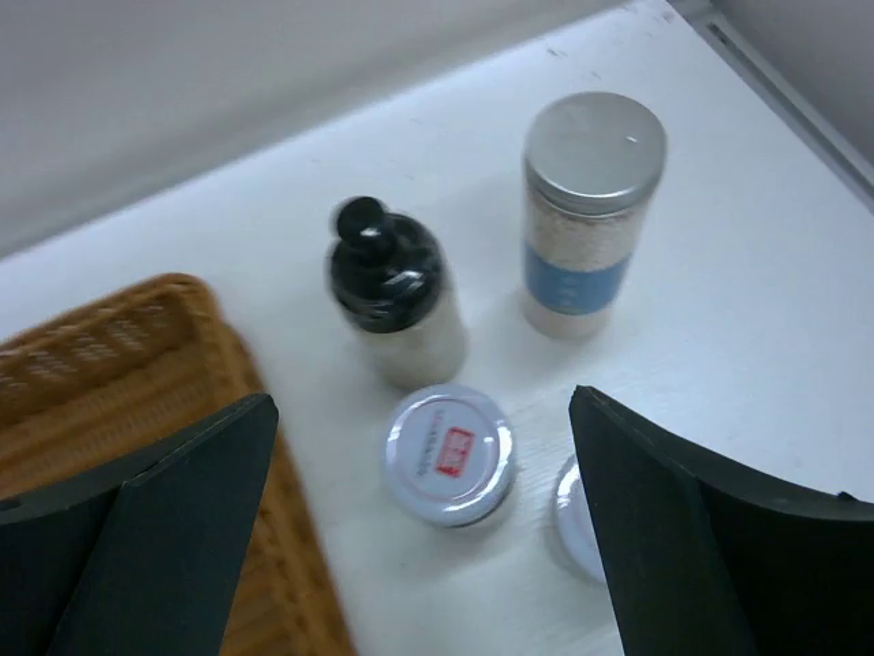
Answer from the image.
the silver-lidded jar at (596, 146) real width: 0.051 m
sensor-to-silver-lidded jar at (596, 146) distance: 0.227 m
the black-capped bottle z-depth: 0.252 m
